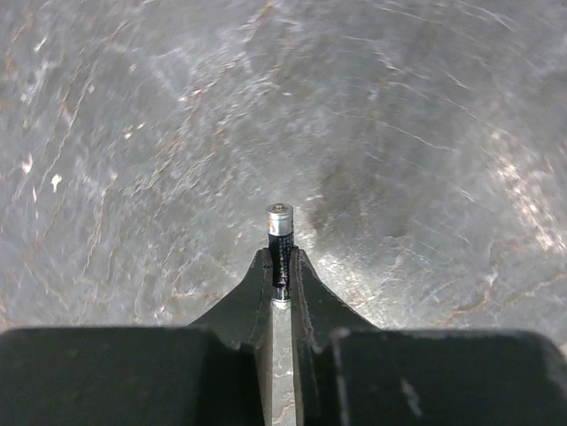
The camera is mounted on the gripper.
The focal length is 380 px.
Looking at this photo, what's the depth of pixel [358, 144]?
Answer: 165 mm
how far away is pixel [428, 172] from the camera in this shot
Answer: 158 mm
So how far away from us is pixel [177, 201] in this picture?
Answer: 205 mm
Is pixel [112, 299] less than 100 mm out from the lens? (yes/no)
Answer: No
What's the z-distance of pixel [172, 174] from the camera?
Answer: 202 mm
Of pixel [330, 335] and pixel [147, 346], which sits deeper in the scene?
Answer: Pixel [330, 335]
